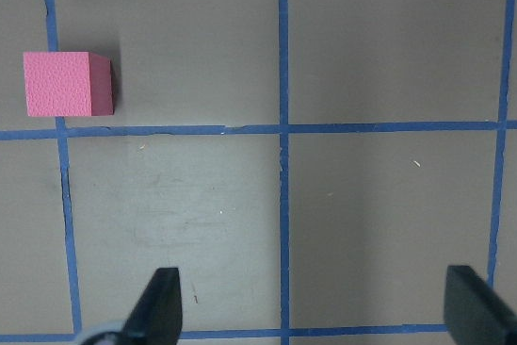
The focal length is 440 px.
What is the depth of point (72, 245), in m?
0.494
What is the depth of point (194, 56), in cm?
46.5
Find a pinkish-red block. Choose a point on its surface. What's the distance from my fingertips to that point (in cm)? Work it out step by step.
Where the fingertips would meet: pixel (312, 274), depth ~ 15.9 cm
Pinkish-red block: pixel (69, 84), depth ~ 40.8 cm
Ahead = object depth - fingertip depth = 40.8 - 15.9 = 24.9 cm
Right of the fingertips ~ -20.8 cm
Down from the fingertips ~ -11.5 cm
Straight-line distance = sqrt(ahead**2 + right**2 + down**2) = sqrt(24.9**2 + (-20.8)**2 + (-11.5)**2) = 34.4 cm
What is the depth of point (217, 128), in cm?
47.8
